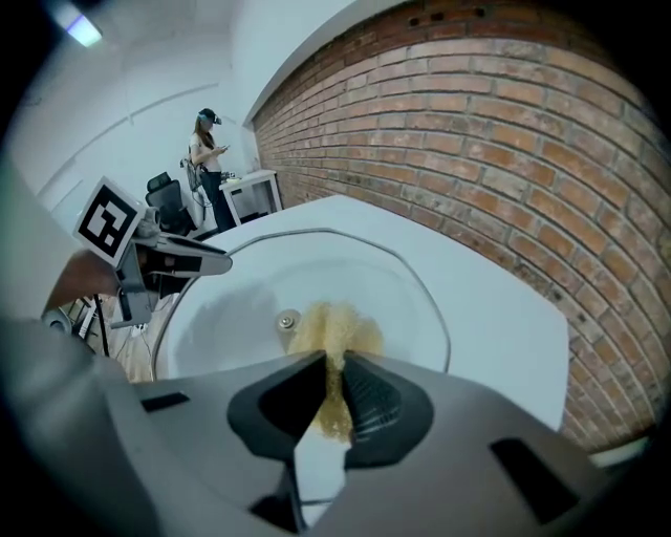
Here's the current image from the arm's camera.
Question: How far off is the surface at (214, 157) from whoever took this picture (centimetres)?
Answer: About 118.6 cm.

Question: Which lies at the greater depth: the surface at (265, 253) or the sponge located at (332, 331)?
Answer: The surface at (265, 253) is deeper.

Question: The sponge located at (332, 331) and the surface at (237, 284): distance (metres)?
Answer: Just about 0.236 m.

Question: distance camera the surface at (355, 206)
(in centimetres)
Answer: I'd say 50.9 cm.

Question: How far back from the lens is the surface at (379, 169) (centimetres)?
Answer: Looks like 53.2 cm.

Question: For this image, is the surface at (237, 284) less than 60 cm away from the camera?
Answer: yes

